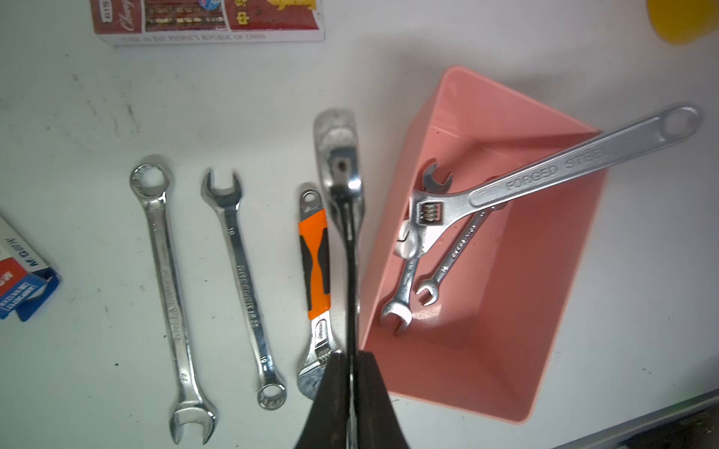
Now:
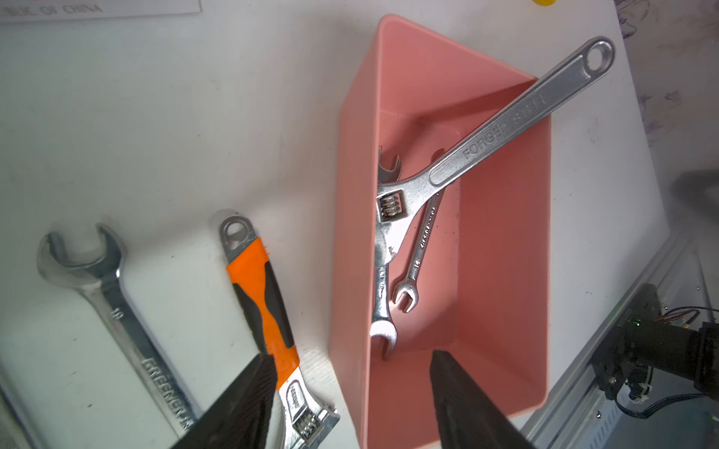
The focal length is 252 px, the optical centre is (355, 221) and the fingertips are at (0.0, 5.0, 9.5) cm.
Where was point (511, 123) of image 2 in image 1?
[562, 168]
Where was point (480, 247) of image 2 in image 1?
[509, 273]
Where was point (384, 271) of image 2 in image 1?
[413, 265]
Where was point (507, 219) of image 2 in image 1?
[539, 255]
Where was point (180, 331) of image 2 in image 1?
[261, 255]
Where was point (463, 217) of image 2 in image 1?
[502, 243]
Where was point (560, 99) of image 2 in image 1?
[621, 157]
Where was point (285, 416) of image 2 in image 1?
[311, 340]
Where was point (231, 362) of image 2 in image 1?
[286, 289]
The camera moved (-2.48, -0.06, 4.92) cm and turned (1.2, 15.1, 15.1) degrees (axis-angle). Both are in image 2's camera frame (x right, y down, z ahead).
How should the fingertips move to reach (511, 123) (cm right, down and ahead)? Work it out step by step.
Same point in image 1: (562, 168)
Lens distortion: small
With the camera's turn undone = (562, 168) rotated by (-1.2, -15.1, -15.1) degrees = (453, 144)
Shift in x = 453 − 511 = -58 px
Pixels from centre = 453 − 355 = 98 px
Depth = (focal length × move right − pixels from centre × move ahead) / shift = (252 × (-2.48) − 98 × 4.92) / (-58) = (-624.96 − 482.16) / (-58) = -1107.12 / (-58) = 19.1 cm
Right of the camera ≈ 11.8 cm
Down from the camera ≈ -7.0 cm
From the fingertips = (right, down, depth) − fingertips = (11.8, -7.0, 19.1) − (0.0, 5.0, 9.5) = (11.8, -12.0, 9.6) cm
Between the fingers? no
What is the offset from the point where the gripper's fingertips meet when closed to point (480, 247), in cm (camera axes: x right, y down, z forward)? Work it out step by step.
Same point in image 1: (509, 273)
Lens distortion: small
With the camera's turn undone = (509, 273) rotated by (-1.2, -15.1, -15.1) degrees = (437, 243)
Shift in x = 437 − 480 = -43 px
Pixels from centre = 437 − 355 = 82 px
Depth = (focal length × move right − pixels from centre × move ahead) / shift = (252 × (-2.48) − 82 × 4.92) / (-43) = (-624.96 − 403.44) / (-43) = -1028.4 / (-43) = 23.9 cm
Right of the camera ≈ 11.9 cm
Down from the camera ≈ 2.3 cm
From the fingertips = (right, down, depth) − fingertips = (11.9, 2.3, 23.9) − (0.0, 5.0, 9.5) = (11.9, -2.7, 14.4) cm
Between the fingers? no
